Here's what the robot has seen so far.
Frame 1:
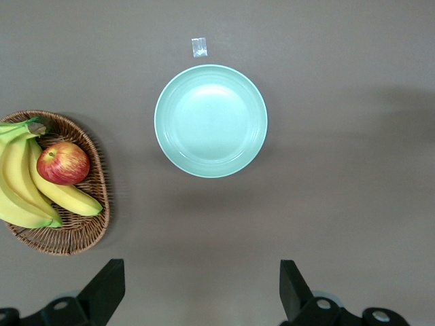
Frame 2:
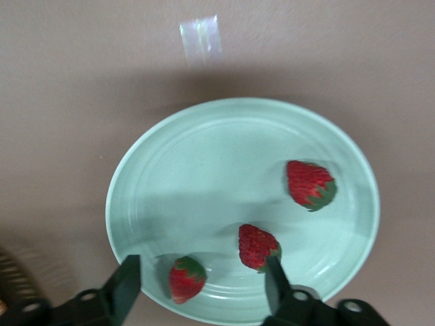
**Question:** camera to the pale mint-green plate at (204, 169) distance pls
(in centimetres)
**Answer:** Estimated at 19.6 centimeters.

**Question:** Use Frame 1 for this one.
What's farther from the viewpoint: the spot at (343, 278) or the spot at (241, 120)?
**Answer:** The spot at (343, 278) is more distant.

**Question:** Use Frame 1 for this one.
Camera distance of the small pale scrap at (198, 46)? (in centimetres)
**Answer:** Somewhere near 45.2 centimeters.

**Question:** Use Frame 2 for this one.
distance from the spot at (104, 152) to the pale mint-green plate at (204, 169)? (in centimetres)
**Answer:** Somewhere around 7.6 centimeters.

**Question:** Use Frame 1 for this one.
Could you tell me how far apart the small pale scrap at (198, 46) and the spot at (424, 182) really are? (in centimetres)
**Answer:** It comes to 50.8 centimeters.

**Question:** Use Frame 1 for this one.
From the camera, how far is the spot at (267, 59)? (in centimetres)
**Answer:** 45.8 centimeters.

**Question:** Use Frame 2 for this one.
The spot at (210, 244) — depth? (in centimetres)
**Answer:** The camera is 22.2 centimeters from the spot at (210, 244).

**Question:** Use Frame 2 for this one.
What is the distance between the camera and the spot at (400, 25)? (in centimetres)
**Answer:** That's 16.4 centimeters.

